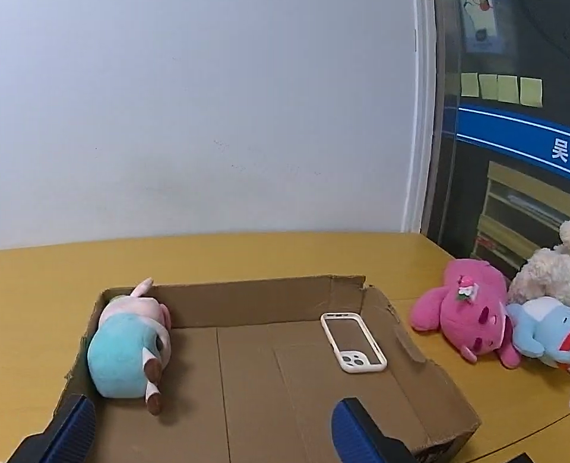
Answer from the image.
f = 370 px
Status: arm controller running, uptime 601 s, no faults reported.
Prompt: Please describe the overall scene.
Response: An open cardboard box sits on a yellowish wooden table, holding a soft toy and a phone case. More soft toys are gathered on the table to the right of the box. Behind the table are a pale wall and a dark glass panel with a blue stripe and sticky notes.

Prompt: Is the shallow cardboard box near (436, 393) more remote from the camera than the phone case near (353, 342)? (yes/no)
Response: no

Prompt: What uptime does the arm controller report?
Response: The arm controller reports an uptime of 601 s.

Prompt: Work out how far the shallow cardboard box near (436, 393) is from the phone case near (353, 342). Report lengths in centimetres. Number only.
Response: 17.9

Prompt: Does the teal-and-pink plush near (127, 348) appear deeper in the image than the pink plush near (469, 313)? (yes/no)
Response: no

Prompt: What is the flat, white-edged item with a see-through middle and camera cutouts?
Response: It is a phone case.

Prompt: Is the surface at (187, 450) or the surface at (388, 208) the nearer one?
Response: surface at (187, 450)

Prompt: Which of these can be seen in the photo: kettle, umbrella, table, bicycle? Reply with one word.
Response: Table

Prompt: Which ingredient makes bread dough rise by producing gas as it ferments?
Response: Yeast

